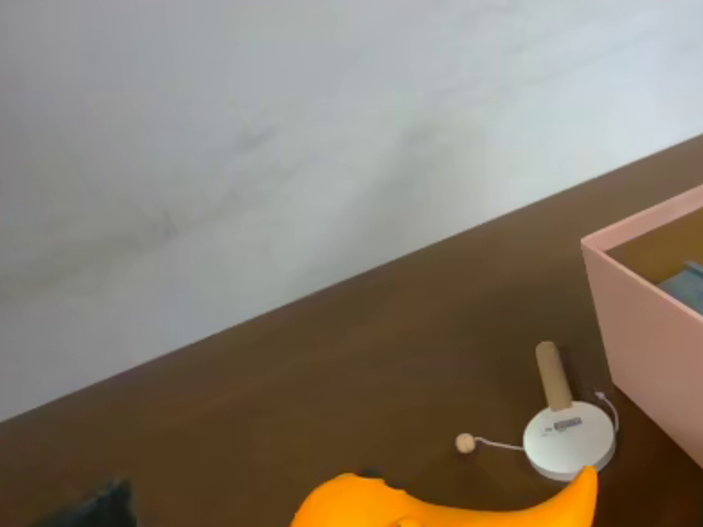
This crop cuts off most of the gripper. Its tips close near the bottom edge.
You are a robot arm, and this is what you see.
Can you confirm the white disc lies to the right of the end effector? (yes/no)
Yes.
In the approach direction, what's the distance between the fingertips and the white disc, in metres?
0.189 meters.
